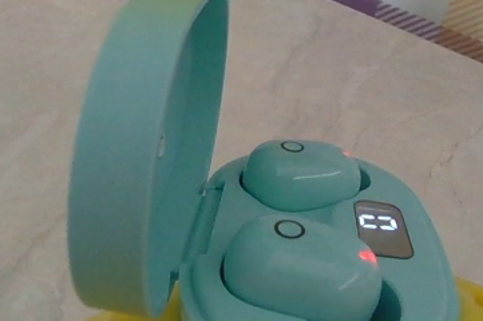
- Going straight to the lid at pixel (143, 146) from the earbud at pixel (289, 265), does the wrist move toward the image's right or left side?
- left
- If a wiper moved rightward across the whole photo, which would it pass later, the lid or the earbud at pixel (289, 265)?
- the earbud
